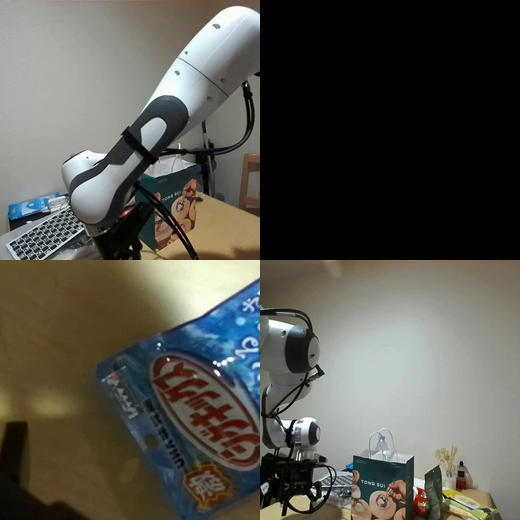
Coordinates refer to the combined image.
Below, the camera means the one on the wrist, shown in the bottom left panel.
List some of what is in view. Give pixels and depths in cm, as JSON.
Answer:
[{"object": "blue packet", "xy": [218, 356], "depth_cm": 22.7}]

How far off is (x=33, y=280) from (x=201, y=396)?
0.102 metres

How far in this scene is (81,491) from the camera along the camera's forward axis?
226 mm

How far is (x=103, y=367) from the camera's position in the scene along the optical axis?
0.747ft

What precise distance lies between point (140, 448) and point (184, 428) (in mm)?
24

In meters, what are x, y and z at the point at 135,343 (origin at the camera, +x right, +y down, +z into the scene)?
(0.002, -0.023, 0.231)

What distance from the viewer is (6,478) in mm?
115

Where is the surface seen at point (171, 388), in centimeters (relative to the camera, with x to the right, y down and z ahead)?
(1.9, -0.1, 22.8)

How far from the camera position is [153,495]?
23.0 centimetres

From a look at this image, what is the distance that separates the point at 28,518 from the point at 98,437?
0.137 metres

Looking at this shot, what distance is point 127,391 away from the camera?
227 mm

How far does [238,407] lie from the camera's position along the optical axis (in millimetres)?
228

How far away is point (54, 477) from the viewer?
226 millimetres

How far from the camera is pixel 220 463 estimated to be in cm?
22.9
